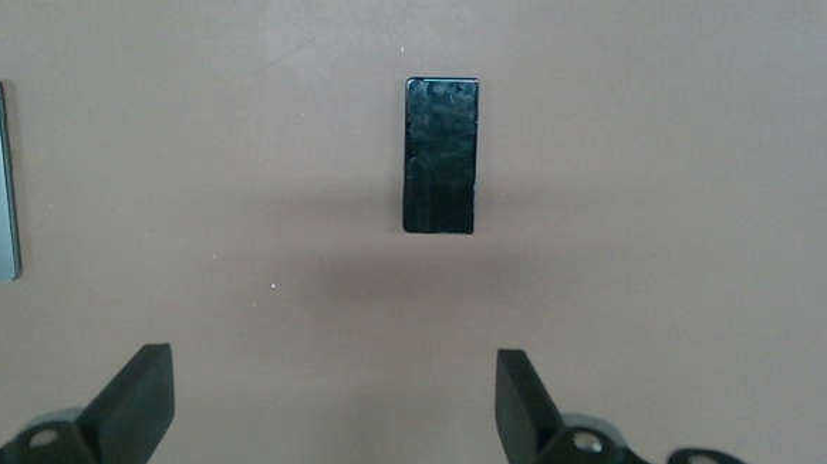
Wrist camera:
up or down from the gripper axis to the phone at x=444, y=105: Up.
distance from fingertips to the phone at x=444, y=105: 406 mm.
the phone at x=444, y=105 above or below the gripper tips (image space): Above.
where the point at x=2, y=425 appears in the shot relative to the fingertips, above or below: Below.
